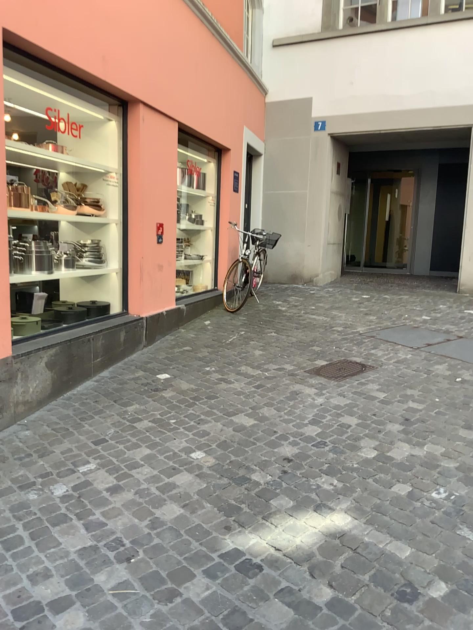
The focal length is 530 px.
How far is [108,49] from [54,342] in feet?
7.34

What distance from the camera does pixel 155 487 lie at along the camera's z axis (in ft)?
8.27

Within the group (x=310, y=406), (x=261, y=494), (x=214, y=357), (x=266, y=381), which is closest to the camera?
(x=261, y=494)

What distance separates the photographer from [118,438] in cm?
306

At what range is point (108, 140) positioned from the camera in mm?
4707

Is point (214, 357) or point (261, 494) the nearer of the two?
point (261, 494)

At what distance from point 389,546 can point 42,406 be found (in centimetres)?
242

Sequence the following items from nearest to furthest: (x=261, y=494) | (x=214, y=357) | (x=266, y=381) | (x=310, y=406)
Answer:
(x=261, y=494) → (x=310, y=406) → (x=266, y=381) → (x=214, y=357)

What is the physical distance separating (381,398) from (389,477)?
3.51 feet

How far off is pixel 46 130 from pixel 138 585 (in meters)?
3.01

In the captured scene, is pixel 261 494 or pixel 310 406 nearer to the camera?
pixel 261 494

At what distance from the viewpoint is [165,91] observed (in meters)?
4.90

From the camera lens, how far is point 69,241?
14.9 ft

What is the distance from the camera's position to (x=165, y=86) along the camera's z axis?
4898 millimetres

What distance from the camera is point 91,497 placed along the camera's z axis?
244cm

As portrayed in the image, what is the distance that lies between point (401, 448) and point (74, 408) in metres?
2.08

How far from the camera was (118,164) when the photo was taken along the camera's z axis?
4664 millimetres

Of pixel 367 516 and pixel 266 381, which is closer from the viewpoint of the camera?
pixel 367 516

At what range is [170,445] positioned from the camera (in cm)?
296

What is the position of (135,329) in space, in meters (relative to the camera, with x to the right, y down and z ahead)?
(-0.92, 0.15, 4.76)

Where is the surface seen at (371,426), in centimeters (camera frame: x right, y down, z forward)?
(80, 67, 314)

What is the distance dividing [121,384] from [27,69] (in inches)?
90.0

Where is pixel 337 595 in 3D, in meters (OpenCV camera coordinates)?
(0.34, 0.97, 1.81)
